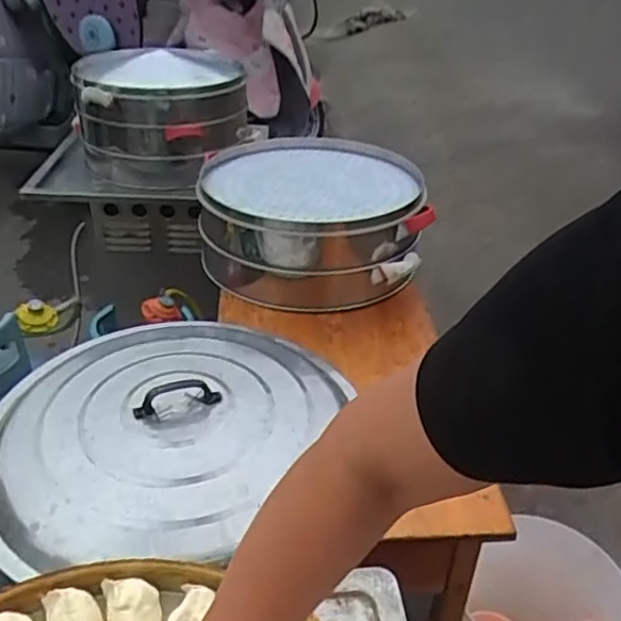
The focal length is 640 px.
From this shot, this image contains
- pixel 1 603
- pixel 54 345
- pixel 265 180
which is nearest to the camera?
pixel 1 603

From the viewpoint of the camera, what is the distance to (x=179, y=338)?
1.093 metres

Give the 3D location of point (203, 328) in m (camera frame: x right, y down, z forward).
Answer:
(-0.187, 0.032, 1.131)

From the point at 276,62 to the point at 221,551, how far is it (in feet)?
7.409

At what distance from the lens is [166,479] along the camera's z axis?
0.824 meters

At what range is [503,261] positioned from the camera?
111.40 inches

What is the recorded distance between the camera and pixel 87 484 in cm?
81.5

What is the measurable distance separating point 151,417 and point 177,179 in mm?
1194

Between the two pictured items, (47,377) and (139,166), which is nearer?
(47,377)

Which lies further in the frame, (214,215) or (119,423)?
(214,215)

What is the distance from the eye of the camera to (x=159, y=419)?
0.912 m

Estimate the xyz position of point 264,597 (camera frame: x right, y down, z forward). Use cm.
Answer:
(-3.0, 18.8, 42.2)

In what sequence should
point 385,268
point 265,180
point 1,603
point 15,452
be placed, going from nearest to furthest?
1. point 1,603
2. point 15,452
3. point 385,268
4. point 265,180

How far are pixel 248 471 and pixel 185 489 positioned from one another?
0.083 metres

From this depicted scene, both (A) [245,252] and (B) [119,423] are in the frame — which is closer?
(B) [119,423]

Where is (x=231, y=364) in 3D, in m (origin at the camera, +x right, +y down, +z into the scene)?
(-0.125, 0.086, 1.018)

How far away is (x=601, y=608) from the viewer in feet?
3.512

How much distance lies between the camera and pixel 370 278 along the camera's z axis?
124.5 cm

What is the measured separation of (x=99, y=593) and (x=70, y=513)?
12.5 centimetres

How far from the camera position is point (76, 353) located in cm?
106.8

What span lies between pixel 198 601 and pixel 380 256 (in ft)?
2.429

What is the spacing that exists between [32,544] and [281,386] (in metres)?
0.396

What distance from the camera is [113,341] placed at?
3.552 feet
